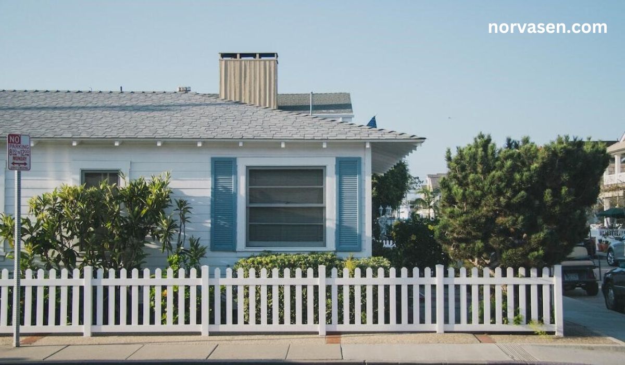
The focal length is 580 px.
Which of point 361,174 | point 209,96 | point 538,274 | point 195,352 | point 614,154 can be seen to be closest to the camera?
point 195,352

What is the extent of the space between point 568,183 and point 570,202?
297mm

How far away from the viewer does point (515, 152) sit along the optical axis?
8500mm

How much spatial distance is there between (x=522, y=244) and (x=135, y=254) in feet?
20.5

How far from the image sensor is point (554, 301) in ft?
27.2

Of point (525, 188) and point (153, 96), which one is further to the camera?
point (153, 96)

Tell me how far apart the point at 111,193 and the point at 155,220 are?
0.88 m

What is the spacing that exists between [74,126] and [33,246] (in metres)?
2.44

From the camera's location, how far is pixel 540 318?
844cm

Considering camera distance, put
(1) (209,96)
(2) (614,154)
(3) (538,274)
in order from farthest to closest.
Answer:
1. (2) (614,154)
2. (1) (209,96)
3. (3) (538,274)

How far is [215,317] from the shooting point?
27.2ft

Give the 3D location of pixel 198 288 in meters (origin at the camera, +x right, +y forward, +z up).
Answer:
(-1.72, 8.74, -1.60)

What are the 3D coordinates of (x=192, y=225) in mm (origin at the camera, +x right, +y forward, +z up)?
(-2158, 10391, -772)

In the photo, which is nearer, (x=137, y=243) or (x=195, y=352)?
(x=195, y=352)

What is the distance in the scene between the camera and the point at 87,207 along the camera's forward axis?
9.57 metres

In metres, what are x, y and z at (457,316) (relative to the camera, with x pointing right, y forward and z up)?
(2.40, 9.55, -2.21)

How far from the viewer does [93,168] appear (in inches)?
415

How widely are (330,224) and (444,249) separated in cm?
217

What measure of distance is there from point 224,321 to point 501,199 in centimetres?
467

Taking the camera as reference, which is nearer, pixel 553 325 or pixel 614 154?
pixel 553 325

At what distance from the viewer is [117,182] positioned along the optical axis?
10.6m

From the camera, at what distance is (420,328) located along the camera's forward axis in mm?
8266

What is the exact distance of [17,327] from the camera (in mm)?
7777
